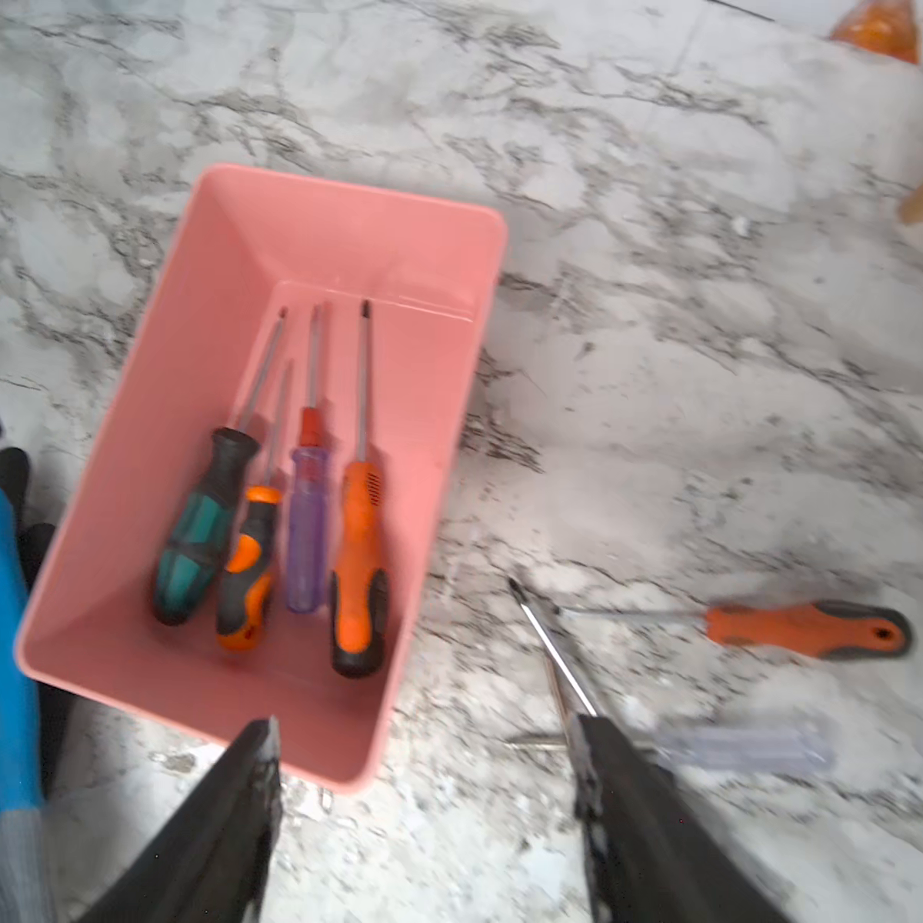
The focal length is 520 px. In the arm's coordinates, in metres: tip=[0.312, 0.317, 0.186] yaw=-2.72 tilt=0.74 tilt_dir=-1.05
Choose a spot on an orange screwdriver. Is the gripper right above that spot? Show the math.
Orange screwdriver: pixel (358, 581)
Where the gripper would land: (445, 665)
Error right in the image ≈ -0.042 m
Error up in the image ≈ 0.038 m
Image right, in the arm's axes = (cos(yaw), sin(yaw)) = (cos(-2.72), sin(-2.72)) = (-0.912, -0.409)
Image up, in the arm's axes = (-sin(yaw), cos(yaw)) = (0.409, -0.912)
Move = error right × image right + error up × image up = -0.042 × (-0.912, -0.409) + 0.038 × (0.409, -0.912) = (0.054, -0.017) m
Target = tip + move = (0.312, 0.317) + (0.054, -0.017) = (0.366, 0.300) m
Length of the move = √(0.054² + (-0.017)²) = 0.057 m
Lined up (within 0.02 m)? 0.057 ≥ 0.02, so no
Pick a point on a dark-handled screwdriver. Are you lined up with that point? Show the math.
Dark-handled screwdriver: pixel (193, 552)
Where the gripper would land: (445, 665)
Error right in the image ≈ -0.125 m
Error up in the image ≈ 0.051 m
Image right, in the arm's axes = (cos(yaw), sin(yaw)) = (cos(-2.72), sin(-2.72)) = (-0.912, -0.409)
Image up, in the arm's axes = (-sin(yaw), cos(yaw)) = (0.409, -0.912)
Move = error right × image right + error up × image up = -0.125 × (-0.912, -0.409) + 0.051 × (0.409, -0.912) = (0.135, 0.005) m
Target = tip + move = (0.312, 0.317) + (0.135, 0.005) = (0.447, 0.322) m
Length of the move = √(0.135² + 0.005²) = 0.135 m
Lined up (within 0.02 m)? 0.135 ≥ 0.02, so no
